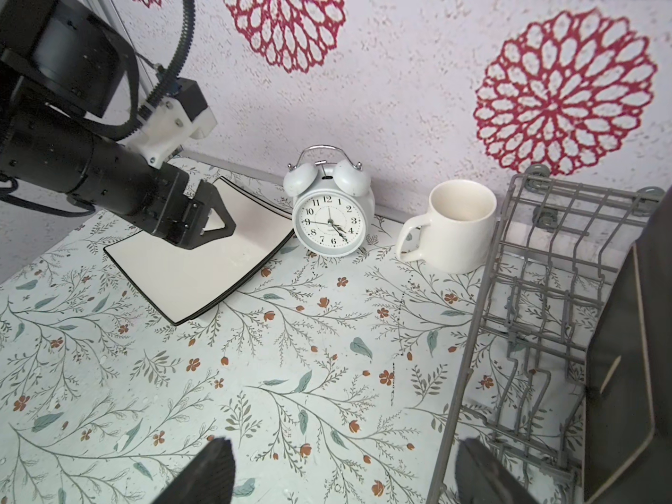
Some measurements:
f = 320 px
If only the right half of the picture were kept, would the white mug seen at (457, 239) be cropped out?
no
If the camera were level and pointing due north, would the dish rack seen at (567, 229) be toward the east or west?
east
